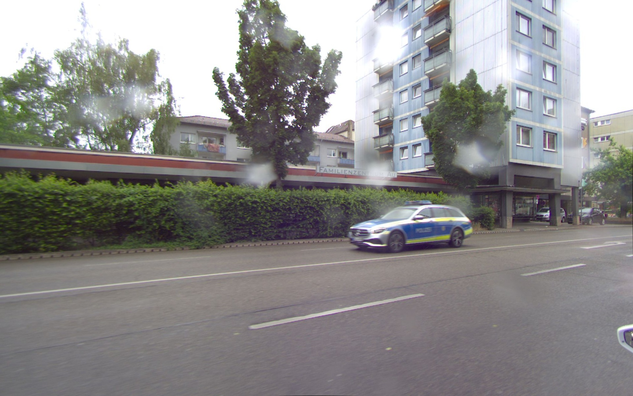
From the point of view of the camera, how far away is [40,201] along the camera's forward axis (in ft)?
33.4

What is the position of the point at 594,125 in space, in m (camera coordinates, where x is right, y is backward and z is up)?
(54.13, -63.73, 14.03)

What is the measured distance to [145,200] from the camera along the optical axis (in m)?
11.7

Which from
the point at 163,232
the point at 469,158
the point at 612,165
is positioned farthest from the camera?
the point at 612,165

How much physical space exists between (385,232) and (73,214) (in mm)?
10174

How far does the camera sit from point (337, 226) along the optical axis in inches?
658

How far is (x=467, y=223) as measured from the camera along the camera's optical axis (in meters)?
12.0

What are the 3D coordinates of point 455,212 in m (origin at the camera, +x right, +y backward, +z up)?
(4.57, -10.85, -0.37)

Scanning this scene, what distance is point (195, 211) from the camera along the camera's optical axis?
12.6 metres

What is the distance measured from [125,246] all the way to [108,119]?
23.4 metres

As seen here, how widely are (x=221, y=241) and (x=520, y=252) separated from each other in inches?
411

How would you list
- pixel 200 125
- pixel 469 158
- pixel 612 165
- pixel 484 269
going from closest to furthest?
pixel 484 269
pixel 469 158
pixel 612 165
pixel 200 125

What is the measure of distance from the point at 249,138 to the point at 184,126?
32217mm

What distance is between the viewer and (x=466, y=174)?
21857 millimetres

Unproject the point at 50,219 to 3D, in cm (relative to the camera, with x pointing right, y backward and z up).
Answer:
(-854, -1033, -58)

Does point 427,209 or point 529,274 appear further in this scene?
point 427,209

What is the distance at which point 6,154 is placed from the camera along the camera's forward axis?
44.7ft

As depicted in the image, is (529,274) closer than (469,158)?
Yes

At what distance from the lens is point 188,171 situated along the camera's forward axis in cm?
1486

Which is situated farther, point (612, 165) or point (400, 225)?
point (612, 165)

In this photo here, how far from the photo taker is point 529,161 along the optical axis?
25122 millimetres

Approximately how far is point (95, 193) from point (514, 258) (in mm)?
13087

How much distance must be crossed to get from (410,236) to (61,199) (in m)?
11.4
